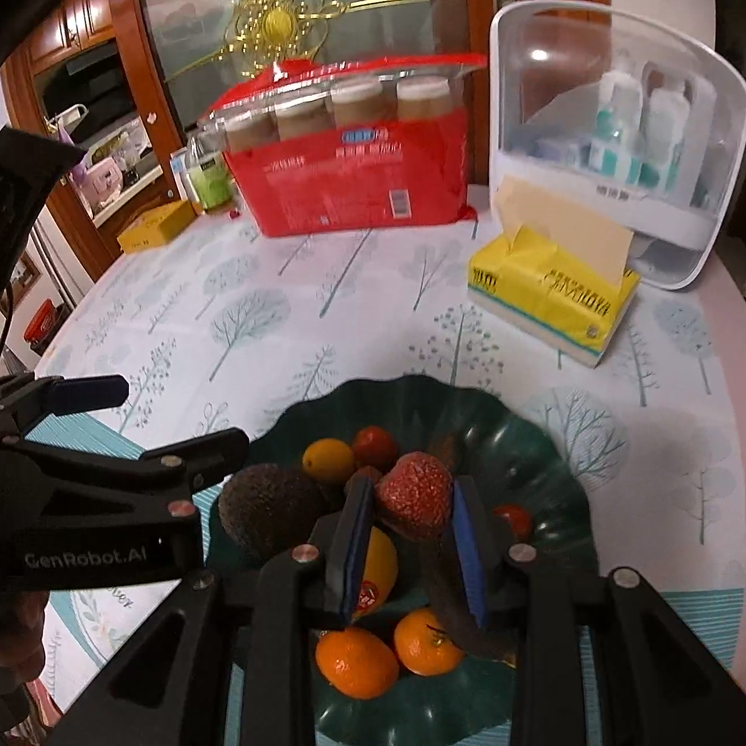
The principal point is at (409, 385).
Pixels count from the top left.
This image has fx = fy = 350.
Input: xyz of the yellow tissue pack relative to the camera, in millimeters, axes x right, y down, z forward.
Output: (108, -77, 243)
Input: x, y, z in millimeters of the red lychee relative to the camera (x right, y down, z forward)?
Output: (1, 34, 114)
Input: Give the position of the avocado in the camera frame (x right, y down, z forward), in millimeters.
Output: (-75, 60, 164)
